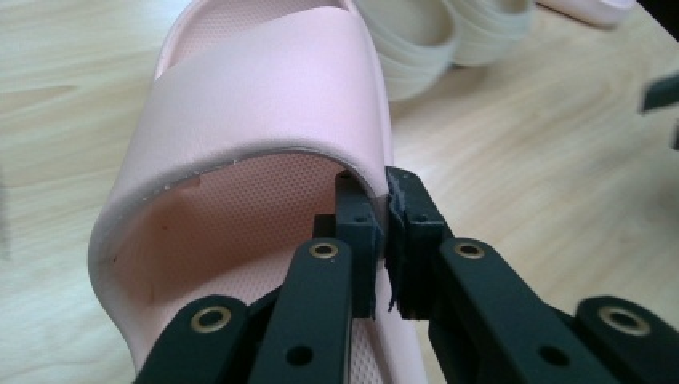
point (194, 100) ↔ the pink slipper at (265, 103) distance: 2.5cm.
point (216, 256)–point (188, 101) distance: 7.6cm.
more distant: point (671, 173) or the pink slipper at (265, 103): Point (671, 173).
